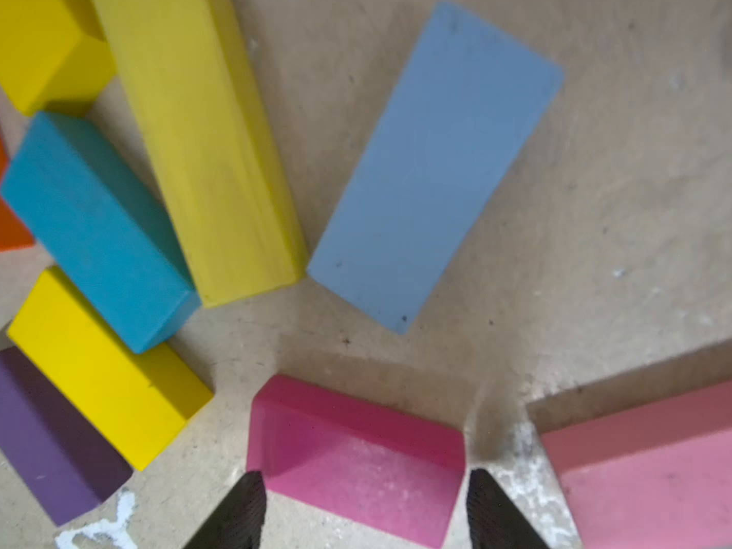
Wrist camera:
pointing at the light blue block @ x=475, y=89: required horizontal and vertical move 22 mm to the right; 91 mm up.
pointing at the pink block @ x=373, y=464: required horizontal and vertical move 2 mm to the right; 6 mm up.
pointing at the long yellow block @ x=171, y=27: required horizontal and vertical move 45 mm to the left; 103 mm up.
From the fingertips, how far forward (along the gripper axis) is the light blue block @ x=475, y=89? 16 mm.
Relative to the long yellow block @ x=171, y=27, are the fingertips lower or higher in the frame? Lower.
